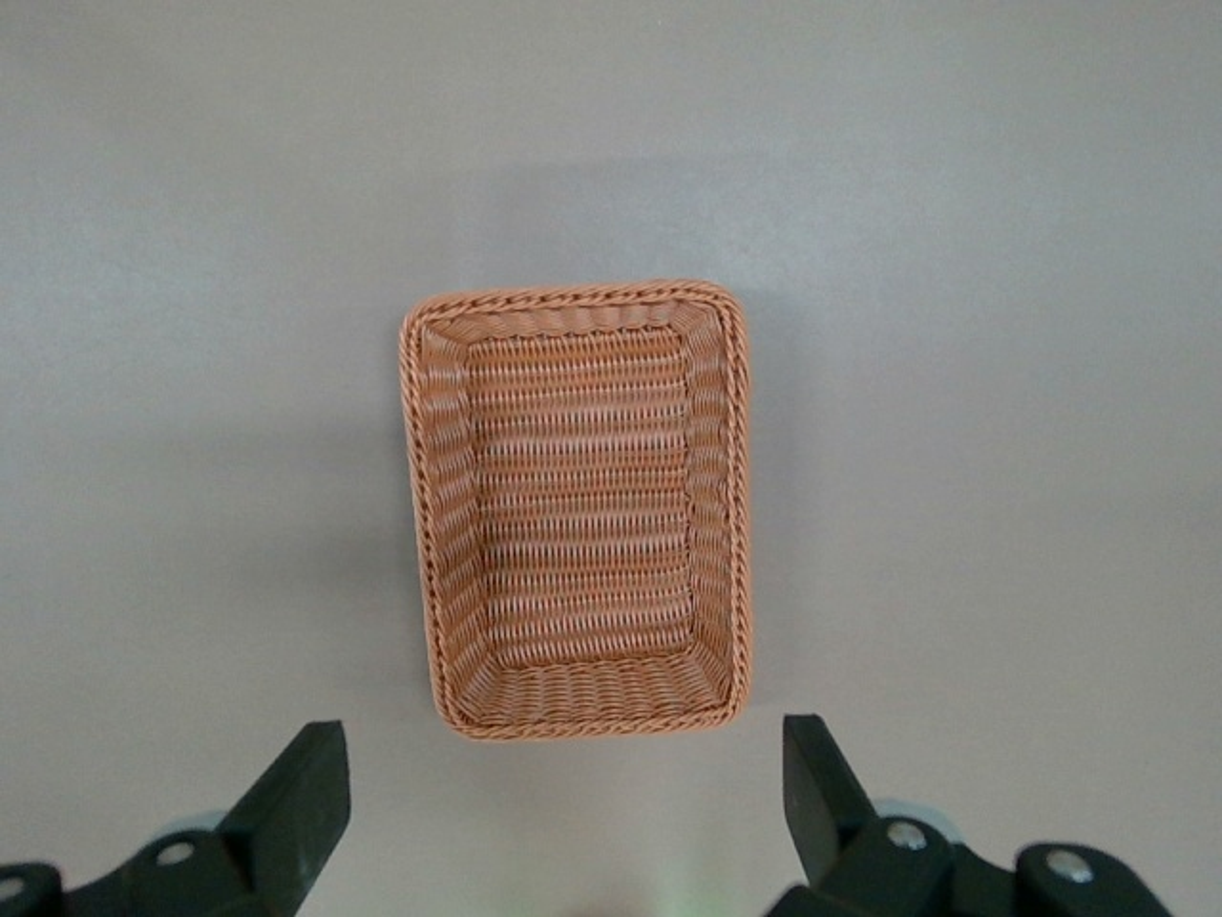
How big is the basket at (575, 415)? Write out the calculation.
Actual span ≈ 34.0 cm
Edge pixels: (569, 288), (595, 734)
Span in pixels = √((595 − 569)² + (734 − 288)²) = 447 px
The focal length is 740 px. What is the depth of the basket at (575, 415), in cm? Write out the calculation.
Depth = focal length × actual span / span in pixels = 740 × 34.0 / 447 = 56.3 cm
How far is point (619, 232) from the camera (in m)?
0.559
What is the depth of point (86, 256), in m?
0.558
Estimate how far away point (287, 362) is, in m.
0.574
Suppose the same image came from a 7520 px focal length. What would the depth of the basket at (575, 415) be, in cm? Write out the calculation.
Depth = focal length × actual span / span in pixels = 7520 × 34.0 / 447 = 572.0 cm
